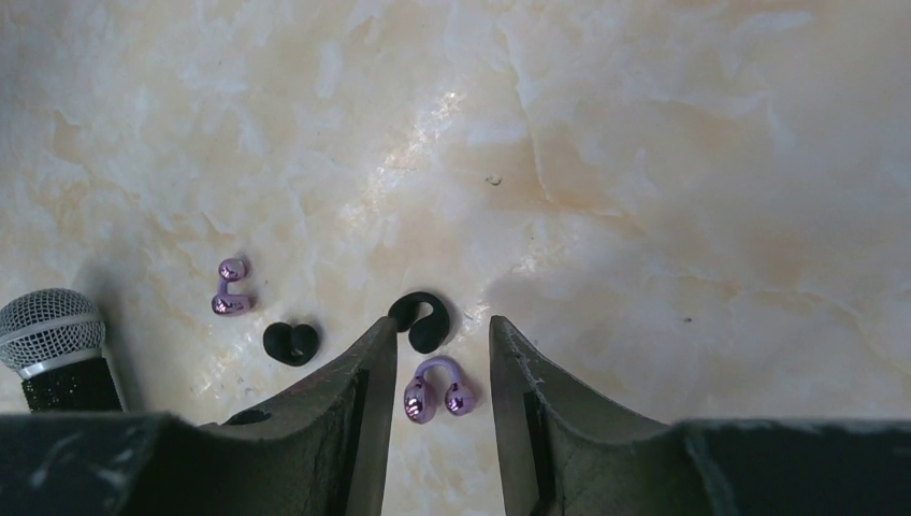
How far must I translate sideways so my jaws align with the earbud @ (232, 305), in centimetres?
10.7 cm to the left
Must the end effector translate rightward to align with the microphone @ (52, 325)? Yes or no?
No
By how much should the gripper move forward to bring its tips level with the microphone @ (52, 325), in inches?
Roughly 2.3 in
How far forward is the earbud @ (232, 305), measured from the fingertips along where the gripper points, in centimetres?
Roughly 5.2 cm
